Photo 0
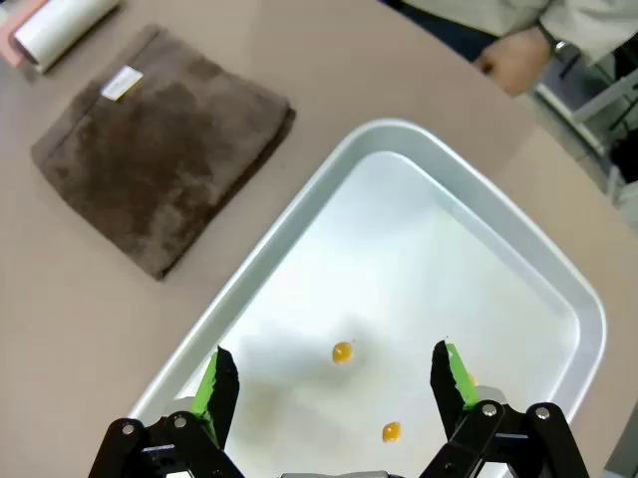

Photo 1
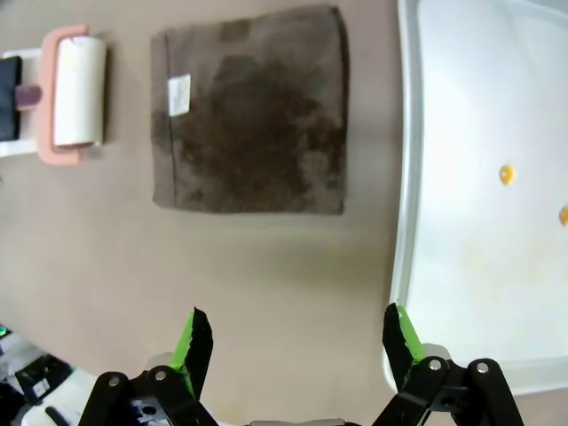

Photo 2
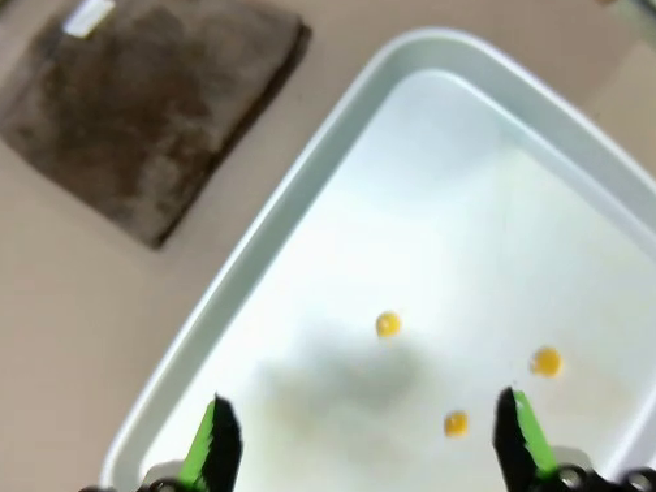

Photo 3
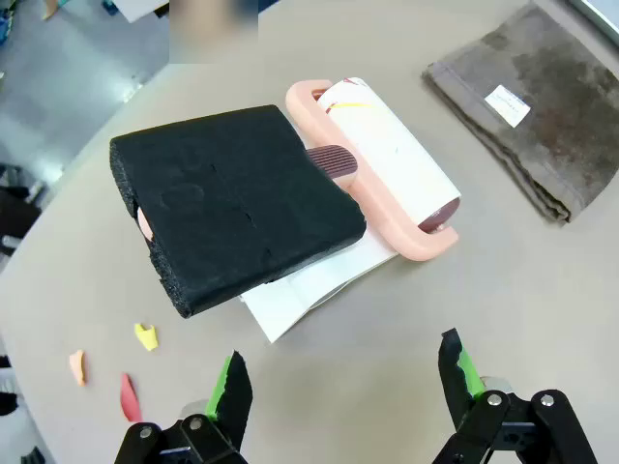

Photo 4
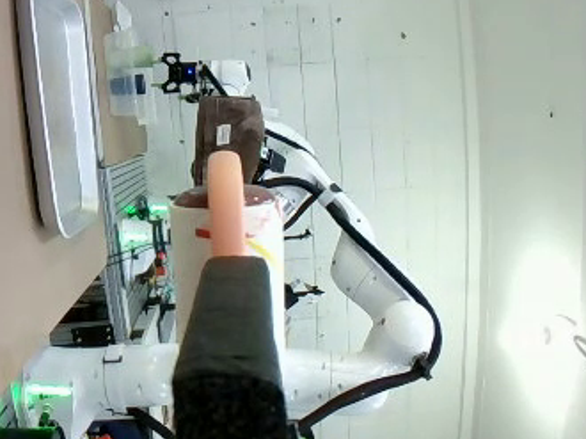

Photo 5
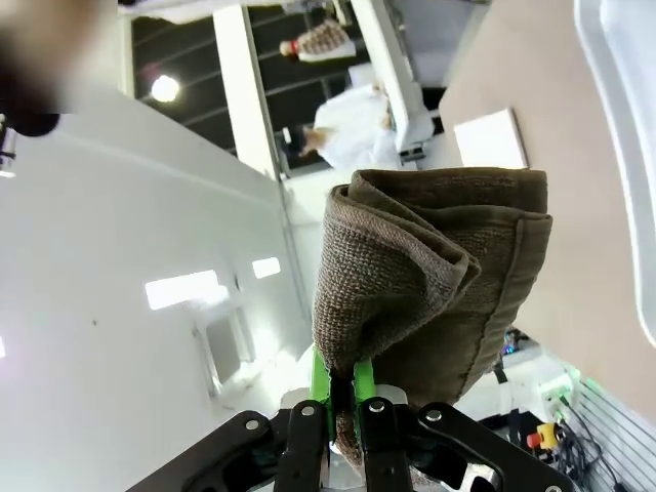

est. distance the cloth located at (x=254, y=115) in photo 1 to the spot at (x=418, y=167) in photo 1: 128 millimeters
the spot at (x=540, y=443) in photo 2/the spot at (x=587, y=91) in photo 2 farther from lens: The spot at (x=587, y=91) in photo 2
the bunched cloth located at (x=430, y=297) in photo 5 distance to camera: 116 millimeters
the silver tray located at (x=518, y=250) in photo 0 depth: 275 millimeters
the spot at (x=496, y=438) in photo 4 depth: 3708 millimeters
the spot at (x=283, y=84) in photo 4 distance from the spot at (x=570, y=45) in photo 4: 1798 millimeters
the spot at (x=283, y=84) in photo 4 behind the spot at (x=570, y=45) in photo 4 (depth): 1236 millimeters
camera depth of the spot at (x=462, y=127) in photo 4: 3965 millimeters
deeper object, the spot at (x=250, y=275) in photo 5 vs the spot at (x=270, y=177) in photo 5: The spot at (x=270, y=177) in photo 5
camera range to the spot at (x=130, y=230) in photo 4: 2178 millimeters
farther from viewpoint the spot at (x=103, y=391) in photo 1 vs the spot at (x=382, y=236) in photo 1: The spot at (x=382, y=236) in photo 1
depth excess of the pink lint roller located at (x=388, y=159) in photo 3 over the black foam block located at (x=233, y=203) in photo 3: 59 millimeters
